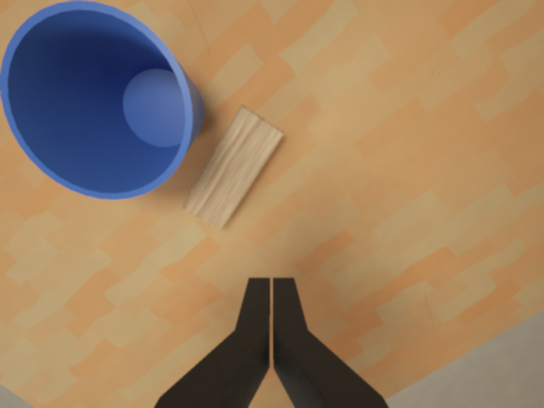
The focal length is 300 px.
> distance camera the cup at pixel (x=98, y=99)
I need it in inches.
Approx. 6.6 in
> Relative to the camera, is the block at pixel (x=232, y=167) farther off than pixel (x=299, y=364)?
Yes
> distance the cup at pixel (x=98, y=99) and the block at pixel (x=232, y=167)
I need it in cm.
Approx. 8.4 cm
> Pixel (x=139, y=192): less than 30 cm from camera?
Yes
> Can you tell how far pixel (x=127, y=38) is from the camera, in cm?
Approx. 13.6 cm
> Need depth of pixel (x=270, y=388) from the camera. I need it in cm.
Approx. 26.8 cm
